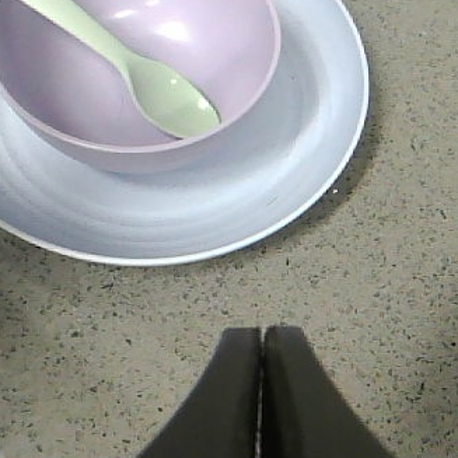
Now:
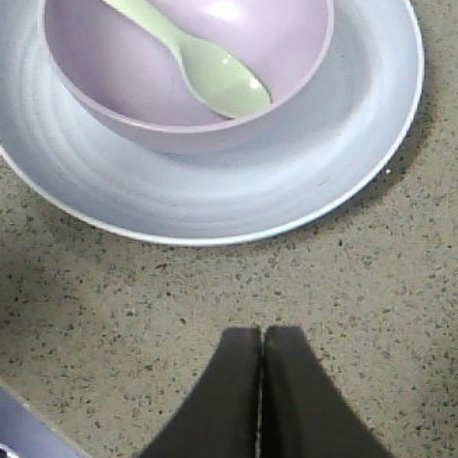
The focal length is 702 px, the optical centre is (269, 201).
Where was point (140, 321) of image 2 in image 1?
[85, 342]
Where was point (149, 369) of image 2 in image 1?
[93, 391]
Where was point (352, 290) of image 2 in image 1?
[298, 309]
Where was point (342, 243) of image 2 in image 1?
[289, 262]
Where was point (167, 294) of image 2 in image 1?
[113, 315]
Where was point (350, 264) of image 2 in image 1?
[297, 282]
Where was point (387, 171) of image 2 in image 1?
[334, 191]
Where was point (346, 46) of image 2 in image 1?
[294, 68]
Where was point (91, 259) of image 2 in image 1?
[35, 280]
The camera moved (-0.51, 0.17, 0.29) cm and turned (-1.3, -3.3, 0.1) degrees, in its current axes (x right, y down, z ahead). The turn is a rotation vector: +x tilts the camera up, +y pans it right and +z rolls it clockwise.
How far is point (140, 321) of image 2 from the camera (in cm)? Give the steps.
In image 1: (85, 342)
Lens distortion: small
Without the rotation = (85, 342) rotated by (1.3, 3.3, -0.1) degrees = (129, 324)
Disparity in x = 129 - 140 = -11 px
Pixels from centre = 129 - 269 = -140 px
Depth = (focal length * move right - pixels from centre * move ahead) / disparity = (702 * (-0.51) - (-140) * 0.29) / (-11) = (-358.02 - (-40.6)) / (-11) = -317.42 / (-11) = 28.9 cm
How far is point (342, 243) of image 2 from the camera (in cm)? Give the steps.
In image 1: (289, 262)
Lens distortion: small
Without the rotation = (289, 262) rotated by (1.3, 3.3, -0.1) degrees = (330, 246)
Disparity in x = 330 - 342 = -12 px
Pixels from centre = 330 - 269 = 61 px
Depth = (focal length * move right - pixels from centre * move ahead) / disparity = (702 * (-0.51) - 61 * 0.29) / (-12) = (-358.02 - 17.69) / (-12) = -375.71 / (-12) = 31.3 cm
